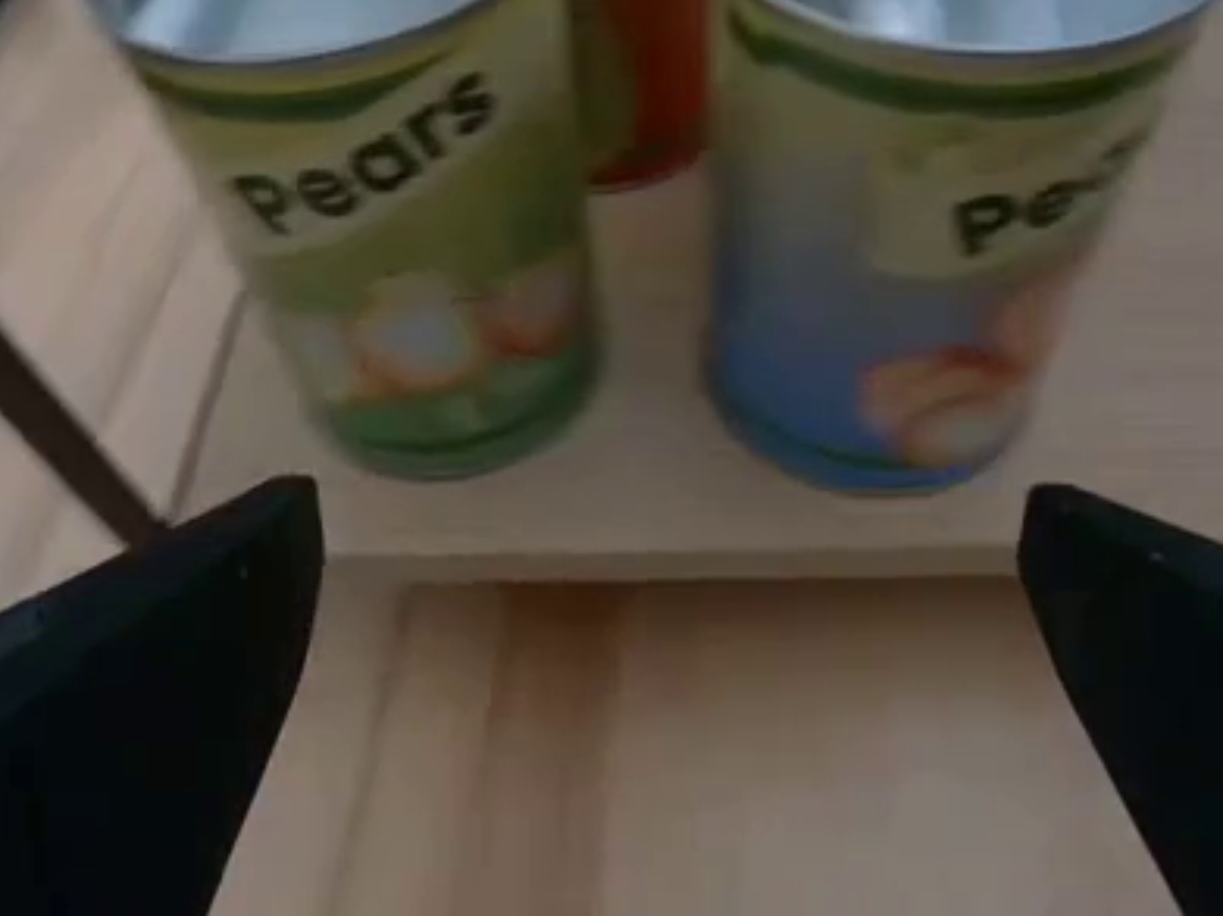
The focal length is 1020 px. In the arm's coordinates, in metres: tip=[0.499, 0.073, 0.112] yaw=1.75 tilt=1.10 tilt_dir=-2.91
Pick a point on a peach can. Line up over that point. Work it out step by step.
Peach can: at (955, 135)
Going straight down, the gripper lands at: (713, 855)
Gap right in the image ≈ 0.034 m
Gap up in the image ≈ 0.043 m
Image right, in the arm's axes = (cos(yaw), sin(yaw)) = (cos(1.75), sin(1.75)) = (-0.178, 0.984)
Image up, in the arm's axes = (-sin(yaw), cos(yaw)) = (-0.984, -0.178)
Move = gap right × image right + gap up × image up = 0.034 × (-0.178, 0.984) + 0.043 × (-0.984, -0.178) = (-0.048, 0.026) m
Target = tip + move = (0.499, 0.073) + (-0.048, 0.026) = (0.451, 0.099) m
Length of the move = √((-0.048)² + 0.026²) = 0.055 m
Already lined up (within 0.02 m)? 0.055 ≥ 0.02, so no
